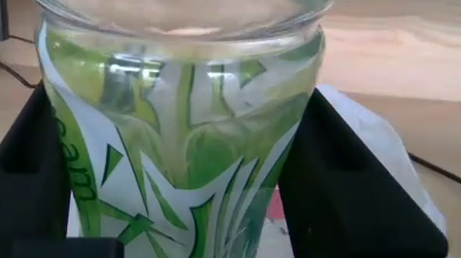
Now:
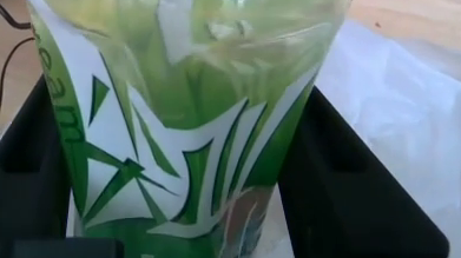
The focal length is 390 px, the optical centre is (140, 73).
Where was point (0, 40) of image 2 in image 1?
[15, 98]
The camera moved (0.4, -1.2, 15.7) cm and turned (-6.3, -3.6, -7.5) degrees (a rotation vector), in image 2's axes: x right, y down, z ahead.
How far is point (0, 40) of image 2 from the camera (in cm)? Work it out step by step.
In image 1: (15, 98)
Lens distortion: small
Without the rotation = (15, 98) rotated by (6.3, 3.6, 7.5) degrees = (42, 40)
Disparity in x = 42 − 0 = 42 px
Pixels from centre = 42 − 140 = -98 px
Depth = (focal length × move right − pixels from centre × move ahead) ÷ disparity = (390 × 0.4 − (-98) × 15.7) ÷ 42 = (156 − (-1538.6)) ÷ 42 = 1694.6 ÷ 42 = 40.3 cm
